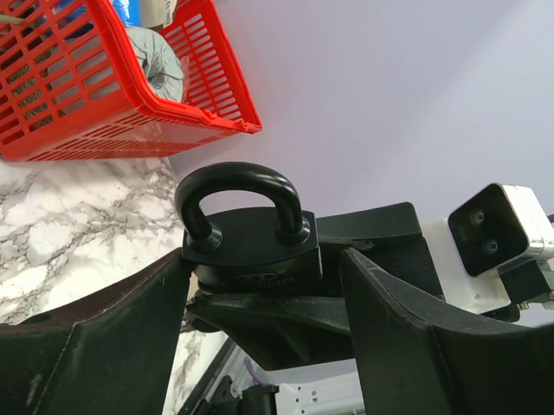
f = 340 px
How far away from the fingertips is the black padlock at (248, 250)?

Something like 2.1 centimeters.

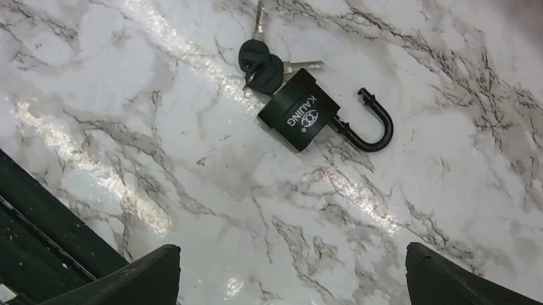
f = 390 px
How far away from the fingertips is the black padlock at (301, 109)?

Something like 19.9 centimeters.

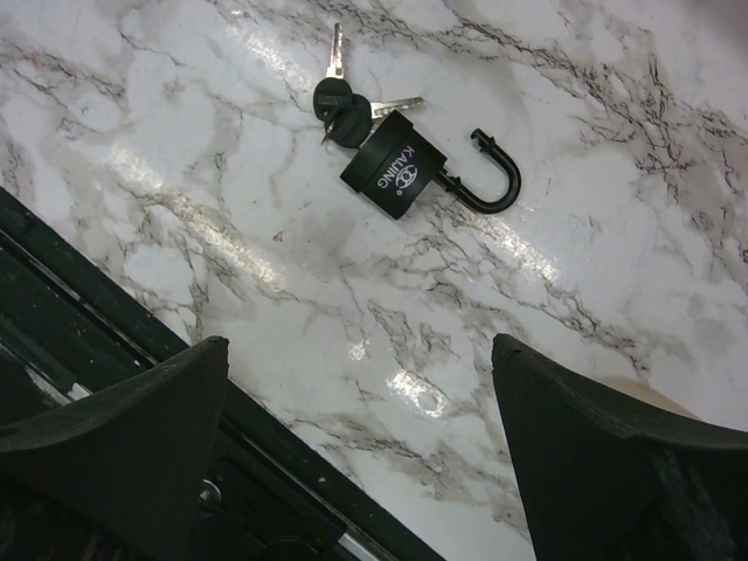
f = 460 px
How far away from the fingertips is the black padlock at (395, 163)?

Something like 17.4 centimeters.

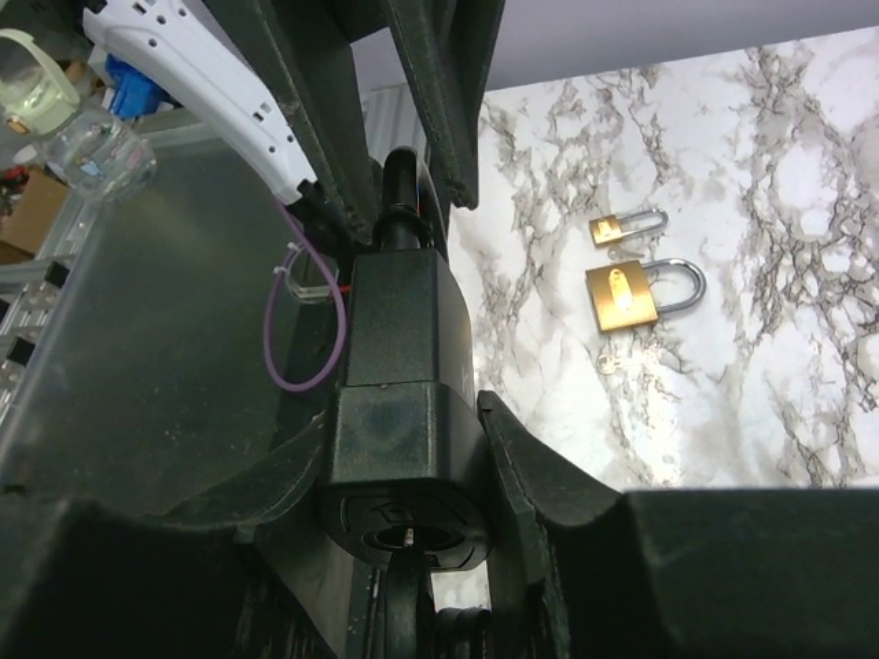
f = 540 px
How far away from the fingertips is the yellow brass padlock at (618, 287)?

Something like 38.9 centimeters.

